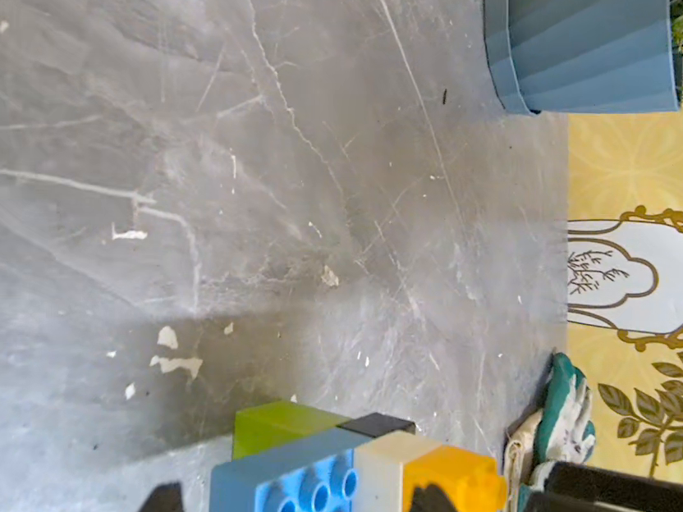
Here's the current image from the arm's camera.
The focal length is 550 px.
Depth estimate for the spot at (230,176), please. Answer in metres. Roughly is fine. 0.22m
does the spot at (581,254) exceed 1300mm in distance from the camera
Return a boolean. false
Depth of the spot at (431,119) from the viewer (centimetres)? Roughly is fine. 38cm
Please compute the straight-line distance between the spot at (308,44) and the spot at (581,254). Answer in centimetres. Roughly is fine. 59cm
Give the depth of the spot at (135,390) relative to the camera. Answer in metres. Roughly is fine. 0.19m
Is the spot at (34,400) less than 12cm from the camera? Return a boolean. false
